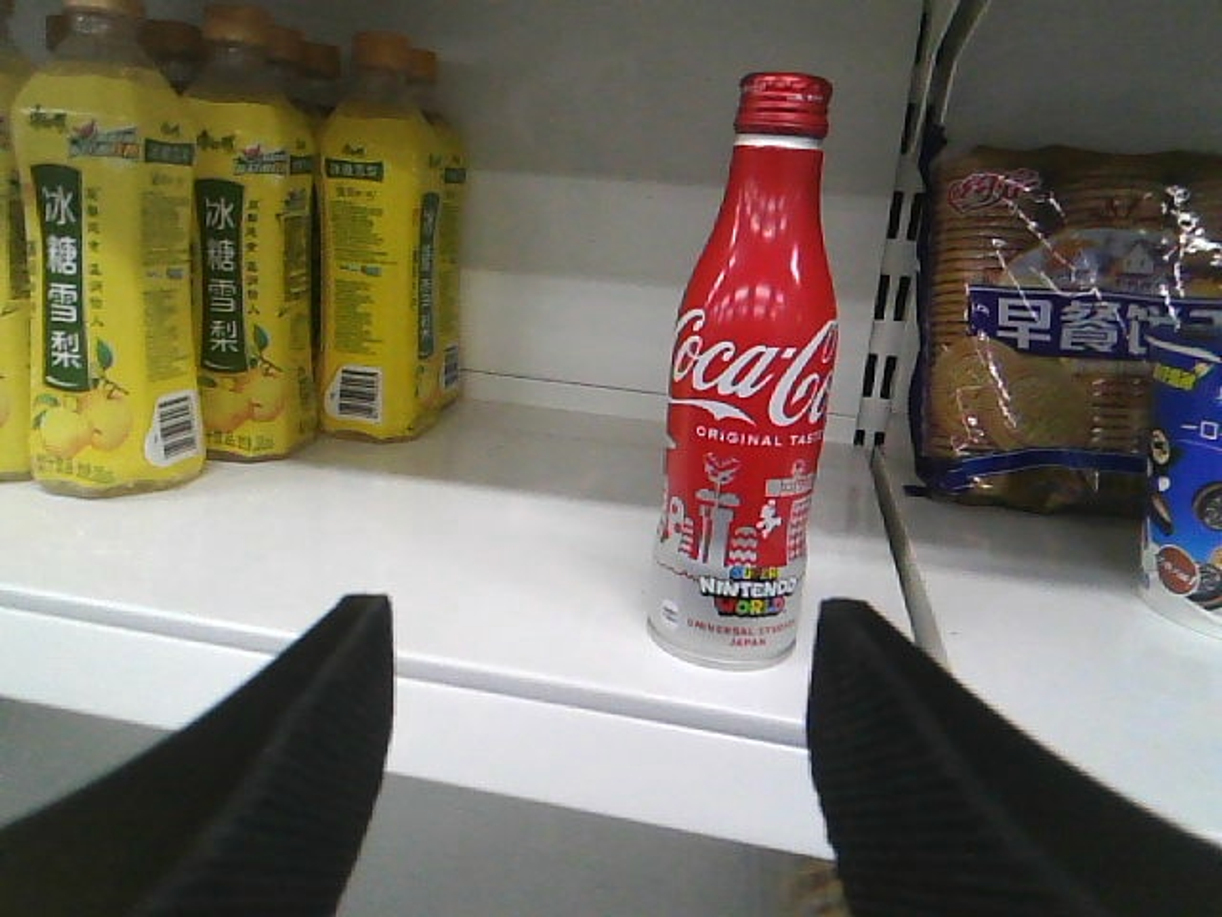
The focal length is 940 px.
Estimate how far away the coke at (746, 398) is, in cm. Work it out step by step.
Real span ≈ 18.3 cm
Endpoints: (711, 663), (791, 73)
Span in pixels = √((791 - 711)² + (663 - 73)²) = 595 px
Depth = focal length · real span / span in pixels = 940 · 18.3 / 595 = 28.9 cm
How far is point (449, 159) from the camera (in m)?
0.556
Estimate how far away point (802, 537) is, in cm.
30.9
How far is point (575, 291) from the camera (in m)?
0.608
